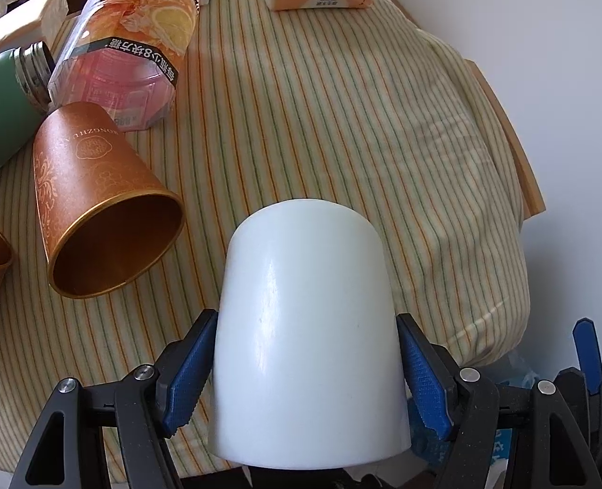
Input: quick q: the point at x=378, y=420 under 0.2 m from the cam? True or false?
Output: true
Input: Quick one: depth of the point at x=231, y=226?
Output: about 0.168 m
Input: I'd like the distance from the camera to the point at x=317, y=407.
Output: about 0.073 m
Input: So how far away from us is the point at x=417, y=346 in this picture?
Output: about 0.090 m
